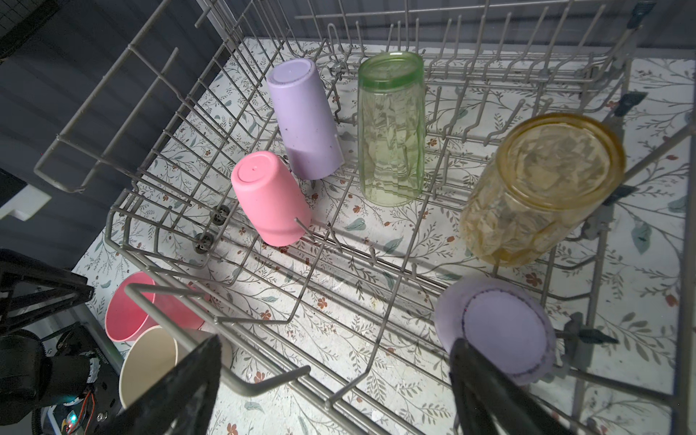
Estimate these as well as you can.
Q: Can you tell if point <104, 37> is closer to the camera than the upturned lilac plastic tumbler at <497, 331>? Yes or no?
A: no
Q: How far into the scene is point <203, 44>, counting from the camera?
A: around 68.7 cm
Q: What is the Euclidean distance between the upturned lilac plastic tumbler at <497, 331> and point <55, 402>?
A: around 59.3 cm
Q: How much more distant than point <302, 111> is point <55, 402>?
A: around 8.3 cm
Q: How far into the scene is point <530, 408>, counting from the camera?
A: around 6.2 cm
